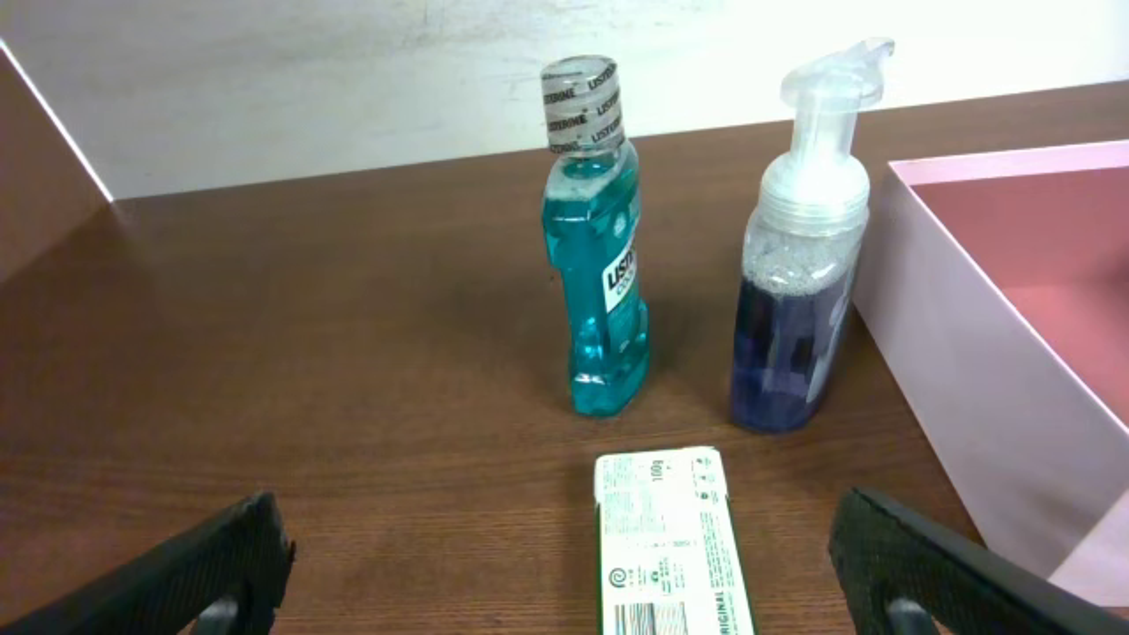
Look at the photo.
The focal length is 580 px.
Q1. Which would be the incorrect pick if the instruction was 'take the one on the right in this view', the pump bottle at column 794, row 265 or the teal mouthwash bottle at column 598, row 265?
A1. The teal mouthwash bottle

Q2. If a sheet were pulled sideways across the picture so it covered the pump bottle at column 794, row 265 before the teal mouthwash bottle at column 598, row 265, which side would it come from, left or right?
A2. Right

